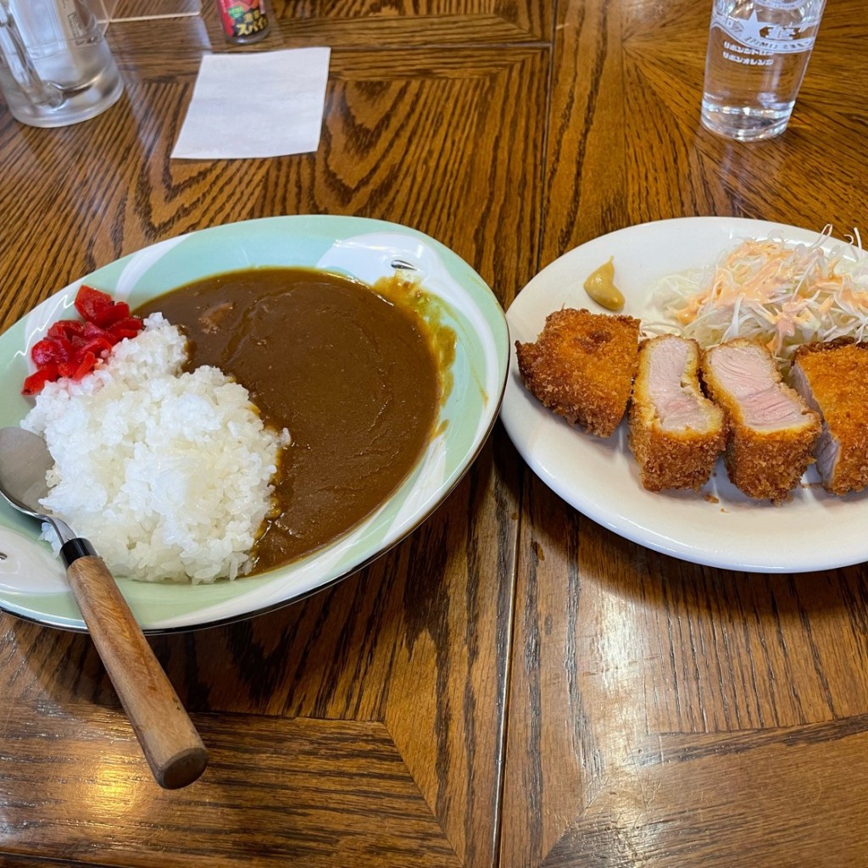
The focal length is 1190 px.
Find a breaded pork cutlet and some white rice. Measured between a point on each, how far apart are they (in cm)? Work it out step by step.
Breaded pork cutlet: pixel (760, 420), depth ≈ 46.8 cm
White rice: pixel (157, 462), depth ≈ 45.6 cm
Difference in the image plane ≈ 23.6 cm
Depth difference = 46.8 - 45.6 = 1.2 cm
Distance = √(difference in the image plane² + depth difference²) = √(23.6² + 1.2²) = 23.6 cm
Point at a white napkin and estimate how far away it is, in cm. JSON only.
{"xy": [255, 105], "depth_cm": 71.9}
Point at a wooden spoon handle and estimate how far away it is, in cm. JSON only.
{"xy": [138, 676], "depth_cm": 37.8}
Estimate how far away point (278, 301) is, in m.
0.54
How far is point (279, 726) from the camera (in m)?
0.42
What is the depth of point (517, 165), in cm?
64.6
